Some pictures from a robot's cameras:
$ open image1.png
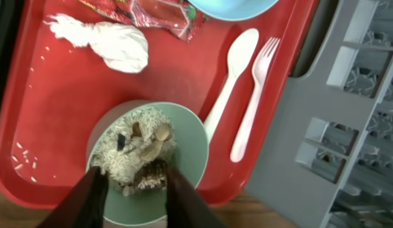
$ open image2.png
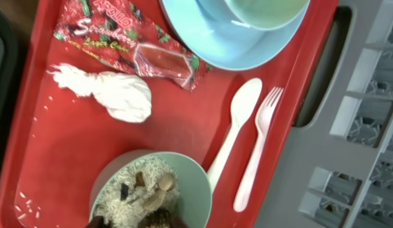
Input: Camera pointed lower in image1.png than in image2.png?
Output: Yes
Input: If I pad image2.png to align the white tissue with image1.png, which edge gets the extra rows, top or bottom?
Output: Bottom
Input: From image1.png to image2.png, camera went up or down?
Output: Up
